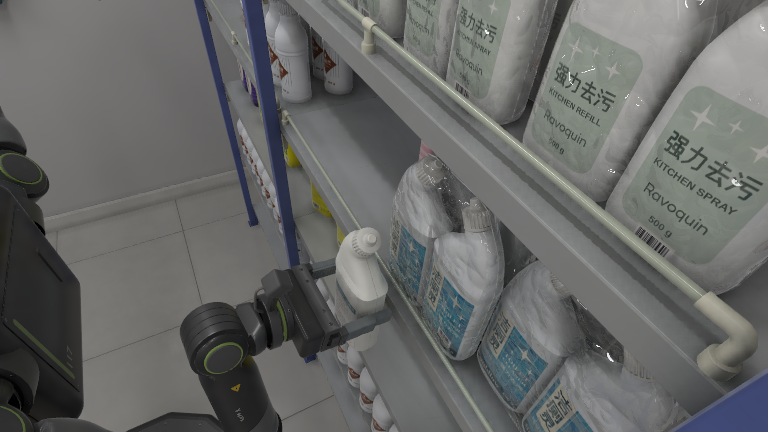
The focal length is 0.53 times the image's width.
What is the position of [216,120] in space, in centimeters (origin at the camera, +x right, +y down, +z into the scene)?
(-92.3, -52.6, 230.3)

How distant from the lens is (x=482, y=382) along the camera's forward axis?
567mm

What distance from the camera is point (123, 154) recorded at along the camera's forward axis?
2.19 meters

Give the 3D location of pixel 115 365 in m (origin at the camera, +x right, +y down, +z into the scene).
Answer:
(-1.136, 0.632, 1.768)

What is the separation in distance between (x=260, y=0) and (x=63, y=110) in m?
1.68

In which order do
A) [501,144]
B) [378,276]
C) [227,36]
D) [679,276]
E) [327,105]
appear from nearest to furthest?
[679,276], [501,144], [378,276], [327,105], [227,36]

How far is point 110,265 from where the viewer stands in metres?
2.13

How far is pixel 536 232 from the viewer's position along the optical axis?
12.05 inches

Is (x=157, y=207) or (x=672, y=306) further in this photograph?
(x=157, y=207)

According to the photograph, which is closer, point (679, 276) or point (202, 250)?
point (679, 276)

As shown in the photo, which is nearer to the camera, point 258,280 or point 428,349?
point 428,349

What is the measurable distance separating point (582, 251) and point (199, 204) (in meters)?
2.51

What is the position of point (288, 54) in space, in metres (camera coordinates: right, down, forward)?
(-0.218, -0.368, 0.952)

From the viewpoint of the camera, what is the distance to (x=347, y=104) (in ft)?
3.47

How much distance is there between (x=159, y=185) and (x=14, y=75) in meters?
0.81

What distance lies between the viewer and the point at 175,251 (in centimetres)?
221.4

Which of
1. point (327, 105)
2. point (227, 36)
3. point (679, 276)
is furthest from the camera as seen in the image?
point (227, 36)

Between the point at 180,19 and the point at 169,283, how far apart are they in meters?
1.25

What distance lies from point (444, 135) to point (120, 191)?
8.050 ft

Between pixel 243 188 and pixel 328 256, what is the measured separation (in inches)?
47.68

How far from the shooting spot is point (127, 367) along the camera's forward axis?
1764mm

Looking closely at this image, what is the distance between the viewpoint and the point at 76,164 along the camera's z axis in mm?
2106

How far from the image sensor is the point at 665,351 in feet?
0.78
